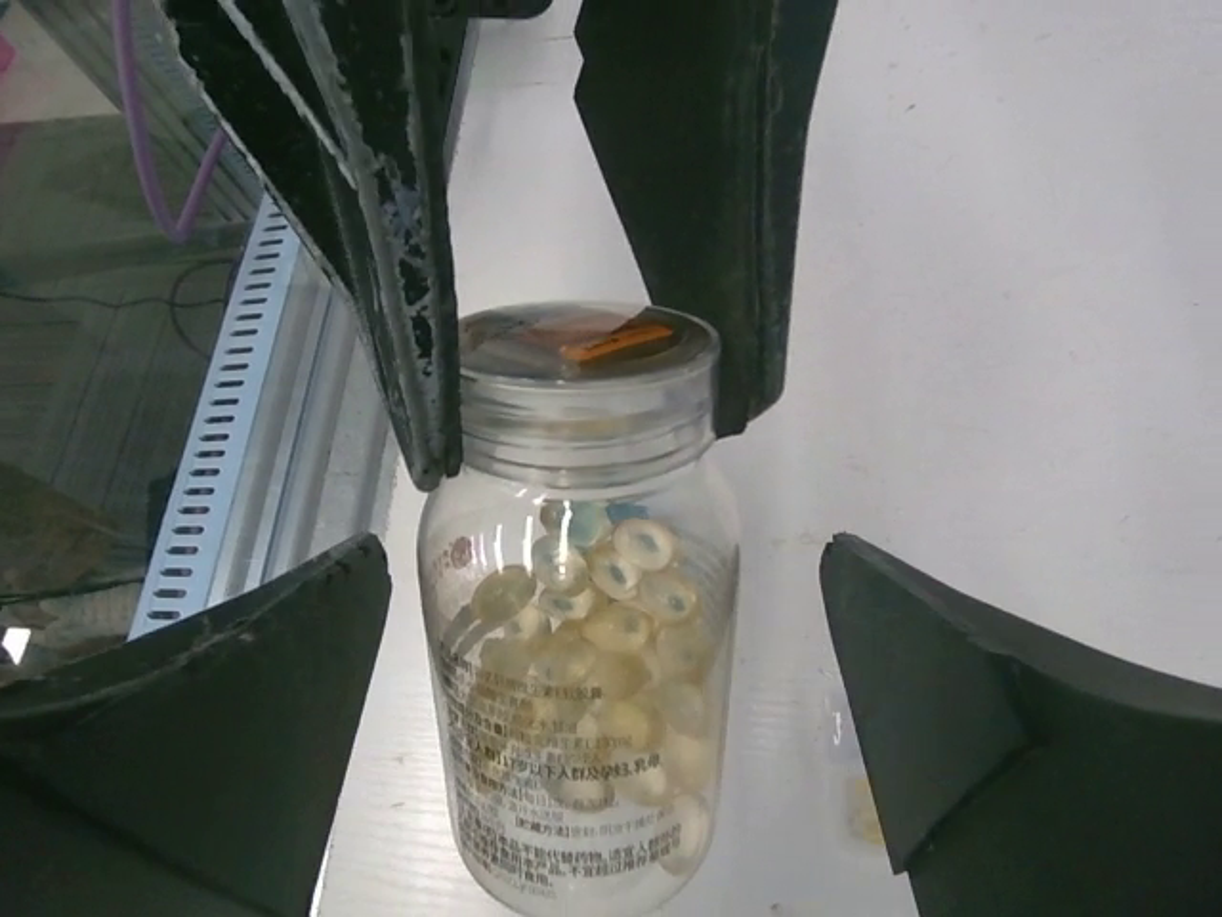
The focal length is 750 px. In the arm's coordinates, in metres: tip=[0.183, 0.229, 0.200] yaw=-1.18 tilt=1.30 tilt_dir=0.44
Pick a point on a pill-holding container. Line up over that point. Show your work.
Pill-holding container: at (579, 549)
Going straight down, the gripper lands at: (606, 551)
Gap right in the picture ≈ 0.005 m (measured in the arm's xy plane; from this camera angle, the point appears left of the landing spot)
Gap up in the picture ≈ -0.016 m
Picture right, in the arm's axes = (cos(yaw), sin(yaw)) = (cos(-1.18), sin(-1.18)) = (0.381, -0.925)
Picture up, in the arm's axes = (-sin(yaw), cos(yaw)) = (0.925, 0.381)
Move = gap right × picture right + gap up × picture up = 0.005 × (0.381, -0.925) + (-0.016) × (0.925, 0.381) = (-0.013, -0.011) m
Target = tip + move = (0.183, 0.229) + (-0.013, -0.011) = (0.170, 0.218) m
Distance to move = √((-0.013)² + (-0.011)²) = 0.017 m
Lined up before moving (within 0.02 m)? 0.017 < 0.02, so yes
